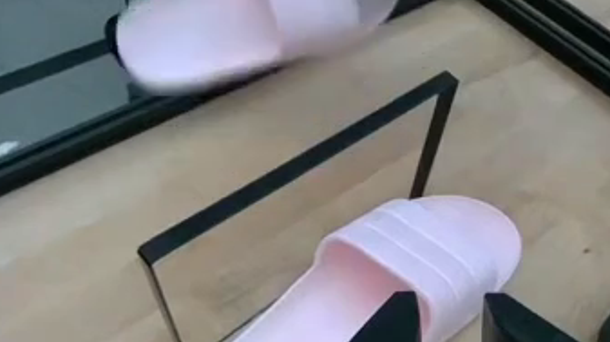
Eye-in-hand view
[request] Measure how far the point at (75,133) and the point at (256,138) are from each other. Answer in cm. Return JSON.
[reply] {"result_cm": 14.7}
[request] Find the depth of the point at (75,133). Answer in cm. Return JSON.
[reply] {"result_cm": 52.0}
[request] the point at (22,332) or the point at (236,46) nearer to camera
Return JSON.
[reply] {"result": "point at (22,332)"}
